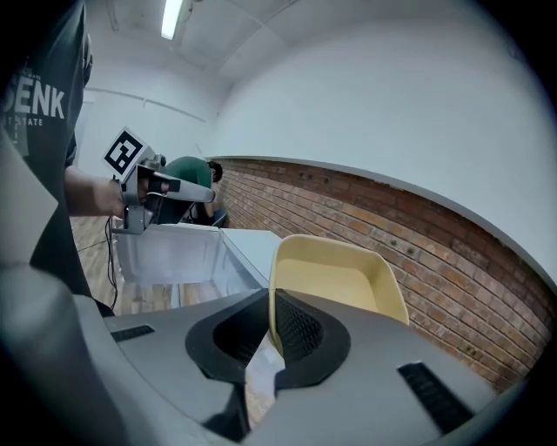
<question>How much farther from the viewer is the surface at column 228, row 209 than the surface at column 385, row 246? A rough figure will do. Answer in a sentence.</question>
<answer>Subtracting the depth of the surface at column 385, row 246 from that of the surface at column 228, row 209 gives 1065mm.</answer>
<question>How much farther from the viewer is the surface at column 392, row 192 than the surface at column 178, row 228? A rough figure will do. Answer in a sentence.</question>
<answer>Subtracting the depth of the surface at column 178, row 228 from that of the surface at column 392, row 192 gives 128mm.</answer>
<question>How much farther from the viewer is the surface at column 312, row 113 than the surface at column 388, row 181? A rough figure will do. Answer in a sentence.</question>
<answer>Subtracting the depth of the surface at column 388, row 181 from that of the surface at column 312, row 113 gives 216mm.</answer>
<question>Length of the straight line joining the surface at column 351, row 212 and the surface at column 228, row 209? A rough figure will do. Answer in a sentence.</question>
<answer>The straight-line distance between the surface at column 351, row 212 and the surface at column 228, row 209 is 1367mm.</answer>
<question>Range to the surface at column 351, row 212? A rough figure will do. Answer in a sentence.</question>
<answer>The surface at column 351, row 212 sits 628mm from the camera.</answer>
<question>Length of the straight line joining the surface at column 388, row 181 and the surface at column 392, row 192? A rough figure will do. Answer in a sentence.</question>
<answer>distance from the surface at column 388, row 181 to the surface at column 392, row 192 is roughly 86mm</answer>
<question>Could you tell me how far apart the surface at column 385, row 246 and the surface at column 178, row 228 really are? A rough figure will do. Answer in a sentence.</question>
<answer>The surface at column 385, row 246 and the surface at column 178, row 228 sit about 830mm from each other.</answer>
